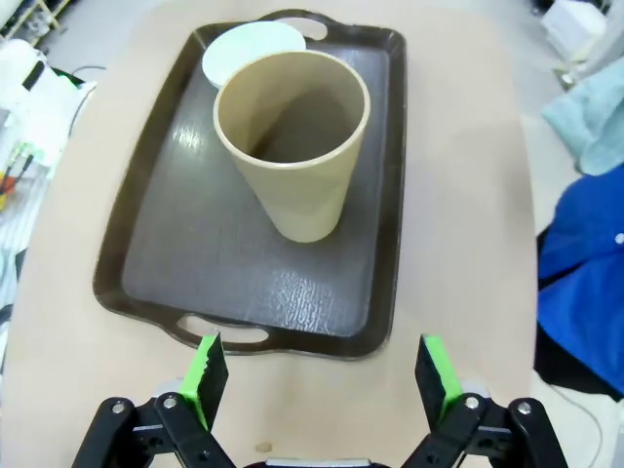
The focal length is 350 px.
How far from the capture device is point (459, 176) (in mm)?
348

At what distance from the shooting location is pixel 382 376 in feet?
0.957

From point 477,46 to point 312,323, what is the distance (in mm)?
434

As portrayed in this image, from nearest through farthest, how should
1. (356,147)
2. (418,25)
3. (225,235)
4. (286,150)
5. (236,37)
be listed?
(356,147) → (286,150) → (225,235) → (236,37) → (418,25)

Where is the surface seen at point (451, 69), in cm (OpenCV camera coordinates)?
(17.5, -22.3, 39.8)

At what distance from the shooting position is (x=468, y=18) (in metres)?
0.437

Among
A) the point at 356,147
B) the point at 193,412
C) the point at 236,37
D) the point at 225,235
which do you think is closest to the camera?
the point at 193,412

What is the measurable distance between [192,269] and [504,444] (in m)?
0.301

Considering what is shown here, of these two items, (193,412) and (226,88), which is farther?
(226,88)

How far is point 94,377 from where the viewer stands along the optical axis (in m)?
0.301

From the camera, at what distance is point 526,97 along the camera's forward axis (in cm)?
142.6

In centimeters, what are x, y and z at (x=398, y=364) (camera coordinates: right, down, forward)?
(7.2, 10.7, 29.4)

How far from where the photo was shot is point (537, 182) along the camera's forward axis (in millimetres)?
1267

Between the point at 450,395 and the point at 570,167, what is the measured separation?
1.671 metres

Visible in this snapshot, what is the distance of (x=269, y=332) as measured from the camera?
1.000 feet

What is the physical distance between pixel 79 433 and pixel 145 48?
0.533 meters

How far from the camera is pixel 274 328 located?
30.5 centimetres

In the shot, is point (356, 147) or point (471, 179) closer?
point (356, 147)

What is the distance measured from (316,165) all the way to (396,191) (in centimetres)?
16.0

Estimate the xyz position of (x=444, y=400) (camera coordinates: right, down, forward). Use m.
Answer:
(0.042, 0.052, 0.103)

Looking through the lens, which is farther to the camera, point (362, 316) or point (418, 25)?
point (418, 25)

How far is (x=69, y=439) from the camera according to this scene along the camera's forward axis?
10.95 inches

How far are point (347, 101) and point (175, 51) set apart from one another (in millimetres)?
366
